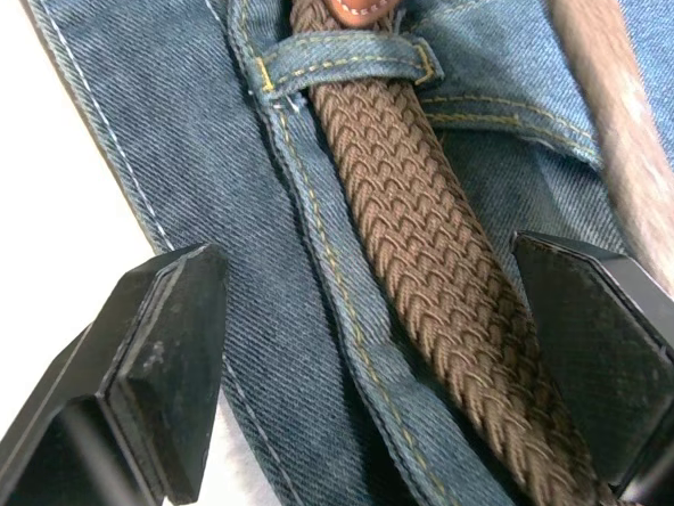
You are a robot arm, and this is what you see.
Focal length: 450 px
Out of the surface at (570, 293) and the surface at (27, 60), which one is the farther away? Return JSON. -> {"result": "surface at (27, 60)"}
Say the depth of the denim shorts at (174, 129). Measure in inches. Return JSON. -> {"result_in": 4.1}
Camera-to-surface at (51, 256) range? Measure in inches. Return JSON. -> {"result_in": 3.8}
How far from the camera would you say the surface at (318, 229) is? Measure in inches. Return JSON. -> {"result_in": 4.1}
As seen in the photo, which lies farther from the camera: the surface at (644, 455) or the surface at (344, 15)? Return JSON. -> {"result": "surface at (344, 15)"}
How far back from the lens is the surface at (473, 384)? Measure in inches. Return JSON. -> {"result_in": 3.4}
distance the surface at (344, 15) and the denim shorts at (174, 129)
Measure in inches. Return JSON. -> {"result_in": 2.0}
